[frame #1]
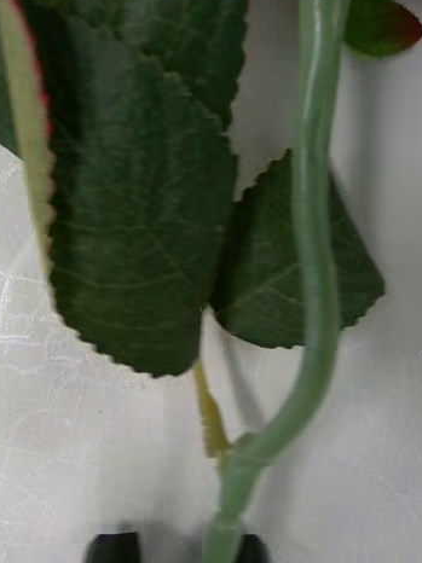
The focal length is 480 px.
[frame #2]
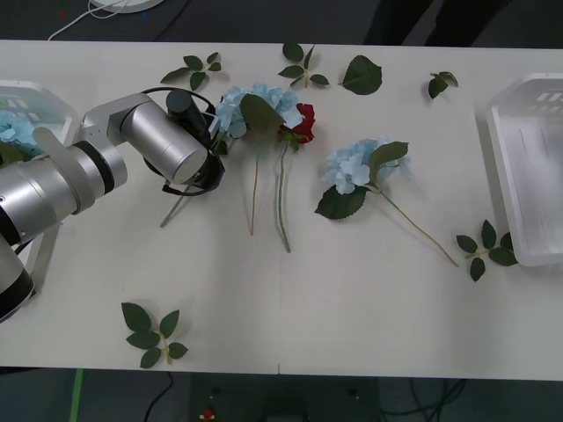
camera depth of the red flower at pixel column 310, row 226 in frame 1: 0.081 m.
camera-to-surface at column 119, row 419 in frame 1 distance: 0.099 m.
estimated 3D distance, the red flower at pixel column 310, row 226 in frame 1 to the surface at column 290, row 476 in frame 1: 0.054 m.
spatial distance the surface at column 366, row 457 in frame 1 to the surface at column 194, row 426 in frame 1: 0.037 m.
